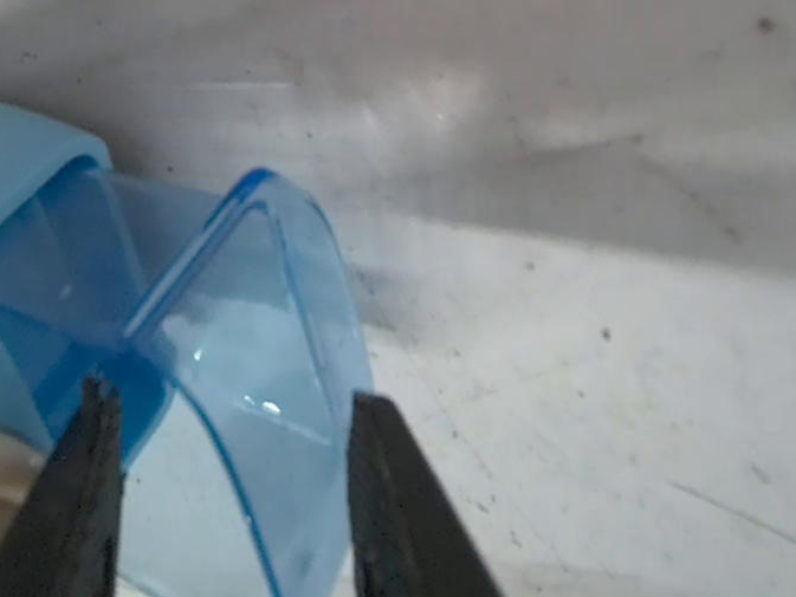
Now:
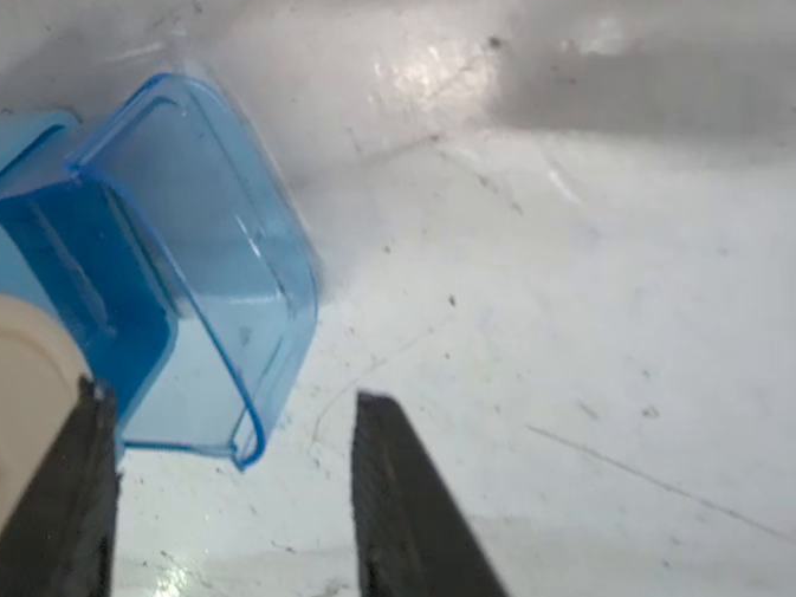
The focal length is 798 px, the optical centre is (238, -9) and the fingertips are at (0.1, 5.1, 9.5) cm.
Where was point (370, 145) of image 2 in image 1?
[540, 140]
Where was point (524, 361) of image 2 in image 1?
[687, 410]
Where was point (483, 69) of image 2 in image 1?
[737, 57]
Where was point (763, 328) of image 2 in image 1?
out of view
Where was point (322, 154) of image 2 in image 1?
[466, 145]
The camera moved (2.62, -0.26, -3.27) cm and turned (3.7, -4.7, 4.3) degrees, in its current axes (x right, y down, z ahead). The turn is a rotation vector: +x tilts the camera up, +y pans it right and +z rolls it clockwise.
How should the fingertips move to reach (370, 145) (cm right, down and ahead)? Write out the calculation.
Same point in image 1: (540, 140)
Lens distortion: small
With the camera's turn undone = (540, 140) rotated by (-3.7, 4.7, -4.3) degrees = (635, 174)
Parallax in x = 635 - 370 = 265 px
Pixels from centre = 635 - 238 = 397 px
Depth = (focal length · move right - pixels from centre · move ahead) / parallax = (798 · 2.62 - 397 · (-3.27)) / 265 = (2090.76 - (-1298.19)) / 265 = 3388.95 / 265 = 12.8 cm
Right of the camera ≈ 2.1 cm
Down from the camera ≈ 2.3 cm
Offset = (right, down, depth) - fingertips = (2.1, 2.3, 12.8) - (0.1, 5.1, 9.5) = (2.0, -2.8, 3.3) cm
If I closed now, would that point be between the fingertips? no
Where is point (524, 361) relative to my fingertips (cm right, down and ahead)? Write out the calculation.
Same point in image 1: (687, 410)
Lens distortion: small
With the camera's turn undone = (687, 410) rotated by (-3.7, 4.7, -4.3) degrees = (833, 462)
Parallax in x = 833 - 524 = 309 px
Pixels from centre = 833 - 238 = 595 px
Depth = (focal length · move right - pixels from centre · move ahead) / parallax = (798 · 2.62 - 595 · (-3.27)) / 309 = (2090.76 - (-1945.65)) / 309 = 4036.41 / 309 = 13.1 cm
Right of the camera ≈ 4.7 cm
Down from the camera ≈ 5.7 cm
Offset = (right, down, depth) - fingertips = (4.7, 5.7, 13.1) - (0.1, 5.1, 9.5) = (4.6, 0.6, 3.6) cm
If I closed now, would that point be between the fingertips? no
